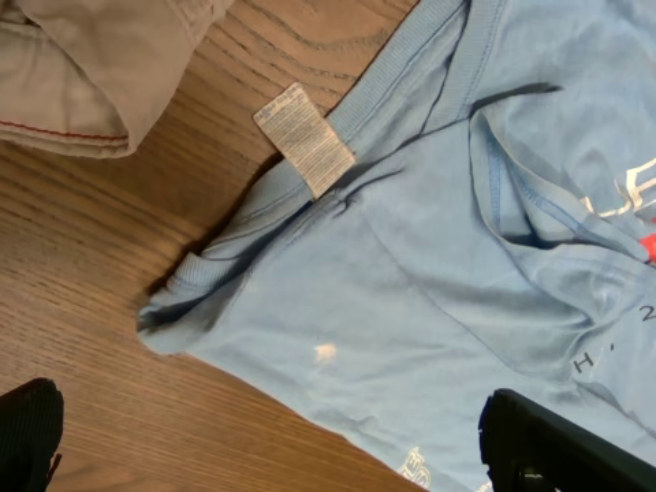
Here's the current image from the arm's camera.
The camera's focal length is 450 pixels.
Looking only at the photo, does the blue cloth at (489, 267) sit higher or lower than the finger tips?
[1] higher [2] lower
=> [1] higher
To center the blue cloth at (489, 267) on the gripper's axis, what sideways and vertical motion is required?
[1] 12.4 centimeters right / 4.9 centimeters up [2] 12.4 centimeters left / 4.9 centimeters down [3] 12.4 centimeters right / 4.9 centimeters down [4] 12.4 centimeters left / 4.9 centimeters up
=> [3] 12.4 centimeters right / 4.9 centimeters down
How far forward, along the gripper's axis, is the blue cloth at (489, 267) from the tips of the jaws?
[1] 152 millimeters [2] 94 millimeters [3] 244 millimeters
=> [1] 152 millimeters
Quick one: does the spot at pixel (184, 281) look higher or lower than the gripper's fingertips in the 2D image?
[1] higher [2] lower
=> [1] higher
